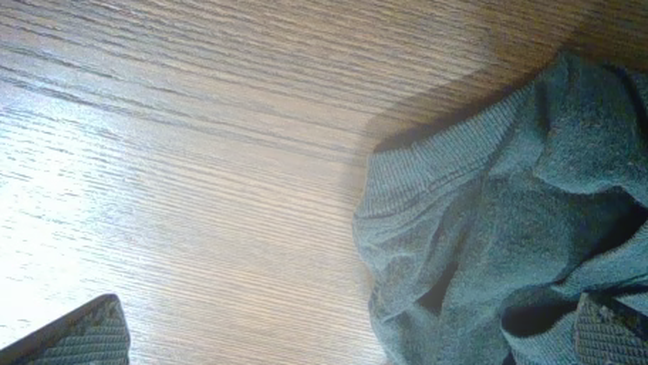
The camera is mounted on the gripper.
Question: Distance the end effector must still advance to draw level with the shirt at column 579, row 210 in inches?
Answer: around 2.3 in

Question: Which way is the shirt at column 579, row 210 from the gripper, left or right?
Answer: right

